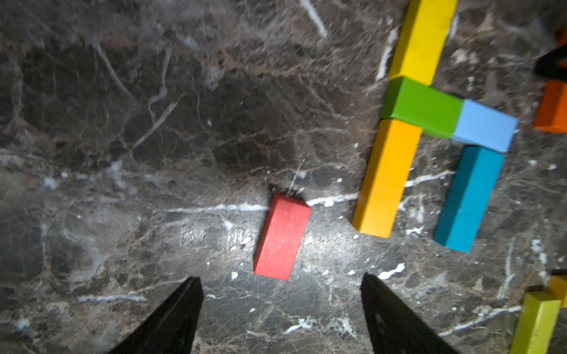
What's the distance to the red block at (282, 238) from the camera position (cm)? Roughly is fine. Number only.
16
From where the camera sits, does the surface at (405, 307) lie nearer than the surface at (391, 148)? Answer yes or no.
yes
Quick one: depth of the surface at (467, 321) (cm)? Roughly is fine. Number only.
22
Check: the surface at (453, 64) nearer than 30 centimetres to camera? Answer yes or no.
yes
